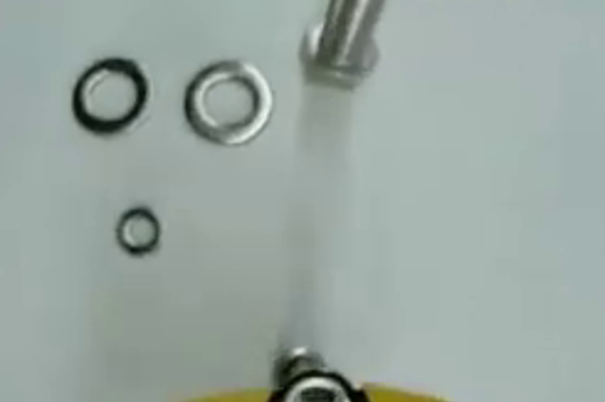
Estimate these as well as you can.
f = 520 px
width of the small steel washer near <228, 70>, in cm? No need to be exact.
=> It's about 4 cm across.
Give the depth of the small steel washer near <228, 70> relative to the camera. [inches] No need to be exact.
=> The depth is 9 in.
